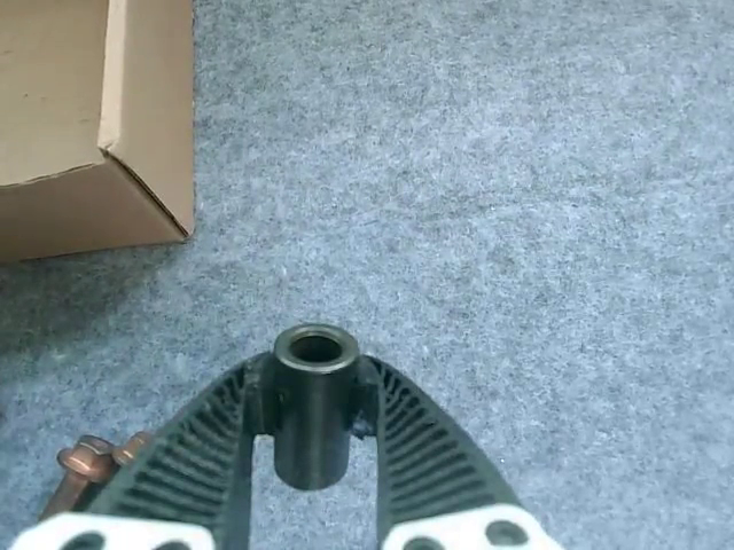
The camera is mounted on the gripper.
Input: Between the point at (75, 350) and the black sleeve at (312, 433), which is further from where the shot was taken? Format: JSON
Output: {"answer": "point at (75, 350)"}
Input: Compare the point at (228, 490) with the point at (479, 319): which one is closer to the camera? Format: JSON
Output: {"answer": "point at (228, 490)"}
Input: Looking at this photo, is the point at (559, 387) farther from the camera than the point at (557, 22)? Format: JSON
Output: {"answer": false}
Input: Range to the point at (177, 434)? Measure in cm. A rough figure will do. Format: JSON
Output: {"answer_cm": 9}
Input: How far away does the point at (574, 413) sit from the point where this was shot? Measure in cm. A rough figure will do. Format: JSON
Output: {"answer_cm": 18}
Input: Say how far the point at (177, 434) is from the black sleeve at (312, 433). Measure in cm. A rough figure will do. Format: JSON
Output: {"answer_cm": 3}
